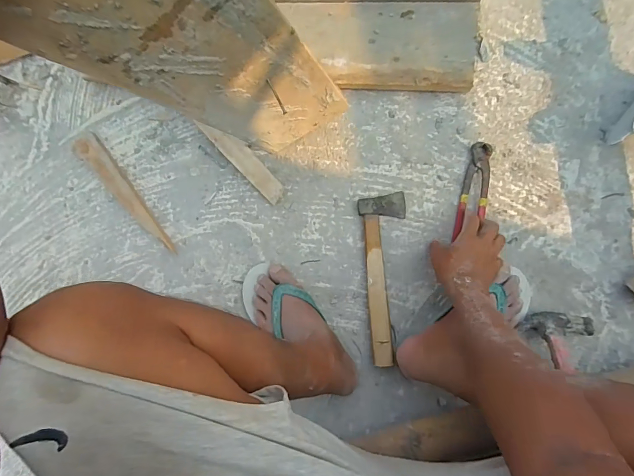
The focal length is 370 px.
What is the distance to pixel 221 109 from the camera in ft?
1.679

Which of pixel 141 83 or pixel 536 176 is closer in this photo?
pixel 141 83

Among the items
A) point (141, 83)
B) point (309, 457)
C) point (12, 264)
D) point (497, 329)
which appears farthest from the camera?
point (12, 264)

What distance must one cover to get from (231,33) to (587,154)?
0.629 m

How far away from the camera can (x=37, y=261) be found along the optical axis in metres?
0.758

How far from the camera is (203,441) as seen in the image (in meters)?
0.273

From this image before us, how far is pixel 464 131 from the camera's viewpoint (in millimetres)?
688

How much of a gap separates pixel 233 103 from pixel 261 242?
0.936ft

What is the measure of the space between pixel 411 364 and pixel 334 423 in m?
0.188

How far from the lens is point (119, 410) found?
0.820 ft

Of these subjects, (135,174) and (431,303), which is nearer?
(431,303)

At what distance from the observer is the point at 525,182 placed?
2.185ft

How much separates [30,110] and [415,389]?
96.2 centimetres

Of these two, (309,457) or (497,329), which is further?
(497,329)

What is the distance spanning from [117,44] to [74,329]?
245 mm

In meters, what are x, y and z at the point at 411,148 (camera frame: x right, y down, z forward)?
(0.179, -0.169, 0.701)

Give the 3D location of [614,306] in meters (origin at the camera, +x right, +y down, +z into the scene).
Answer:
(0.505, 0.115, 0.629)

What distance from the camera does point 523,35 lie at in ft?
2.257

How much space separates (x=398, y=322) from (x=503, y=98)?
17.90 inches

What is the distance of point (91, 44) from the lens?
316 mm

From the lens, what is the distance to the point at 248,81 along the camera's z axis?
18.65 inches

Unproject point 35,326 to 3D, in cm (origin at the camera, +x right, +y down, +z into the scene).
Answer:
(-19.7, 6.2, 25.9)

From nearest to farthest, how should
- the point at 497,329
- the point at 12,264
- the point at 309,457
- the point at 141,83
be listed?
the point at 309,457, the point at 141,83, the point at 497,329, the point at 12,264
